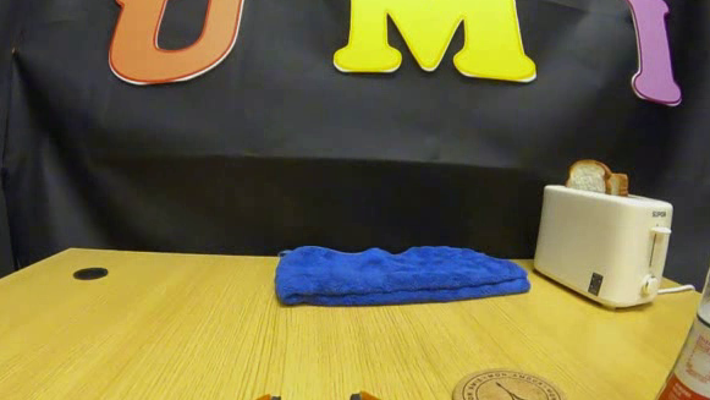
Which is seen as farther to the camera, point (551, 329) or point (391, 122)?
point (391, 122)

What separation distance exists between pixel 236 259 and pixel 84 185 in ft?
1.11

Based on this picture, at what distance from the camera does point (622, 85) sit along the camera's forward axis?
562mm

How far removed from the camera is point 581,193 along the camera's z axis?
467 millimetres

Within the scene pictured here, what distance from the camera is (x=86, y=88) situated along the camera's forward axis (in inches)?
22.69

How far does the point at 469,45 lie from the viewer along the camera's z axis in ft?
1.90

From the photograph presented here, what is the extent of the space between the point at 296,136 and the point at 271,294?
0.920ft

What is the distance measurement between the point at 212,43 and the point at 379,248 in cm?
48.7

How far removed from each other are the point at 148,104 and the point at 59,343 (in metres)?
0.48

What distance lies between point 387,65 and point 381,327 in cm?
44.4

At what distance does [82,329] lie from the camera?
28.9cm

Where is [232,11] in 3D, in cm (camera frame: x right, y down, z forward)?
(-20.5, -38.9, 60.0)

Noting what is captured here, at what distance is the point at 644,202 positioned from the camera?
0.39m

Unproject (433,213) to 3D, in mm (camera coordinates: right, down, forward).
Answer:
(123, 22, 604)

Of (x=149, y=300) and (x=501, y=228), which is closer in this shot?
(x=149, y=300)

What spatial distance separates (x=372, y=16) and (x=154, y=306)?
58.0 centimetres

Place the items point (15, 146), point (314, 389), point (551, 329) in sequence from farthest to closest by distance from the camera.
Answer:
point (15, 146) > point (551, 329) > point (314, 389)

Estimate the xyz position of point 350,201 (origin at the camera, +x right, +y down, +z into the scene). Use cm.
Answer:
(-0.7, 0.2, 60.0)

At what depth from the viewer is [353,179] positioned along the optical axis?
0.59 m

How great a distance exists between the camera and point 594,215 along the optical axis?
0.44m

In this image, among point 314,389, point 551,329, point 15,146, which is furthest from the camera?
point 15,146

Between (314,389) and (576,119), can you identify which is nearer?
(314,389)

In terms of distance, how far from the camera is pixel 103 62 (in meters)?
0.58
